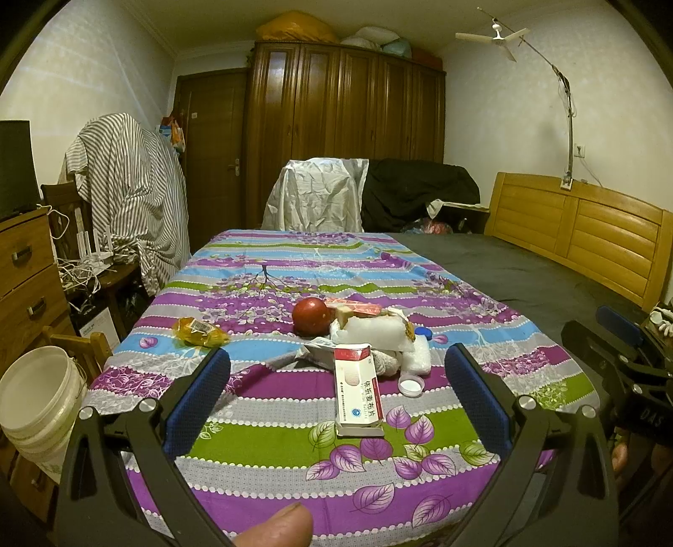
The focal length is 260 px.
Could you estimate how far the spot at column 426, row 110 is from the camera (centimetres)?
~215.7 centimetres.
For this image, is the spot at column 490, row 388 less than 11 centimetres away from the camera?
Yes.
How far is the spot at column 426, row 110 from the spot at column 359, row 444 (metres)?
~2.813 metres.
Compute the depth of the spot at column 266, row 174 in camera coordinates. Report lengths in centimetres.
~206.3 centimetres.
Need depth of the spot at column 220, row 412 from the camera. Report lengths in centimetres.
~27.7 centimetres.
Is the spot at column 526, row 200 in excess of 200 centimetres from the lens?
No.
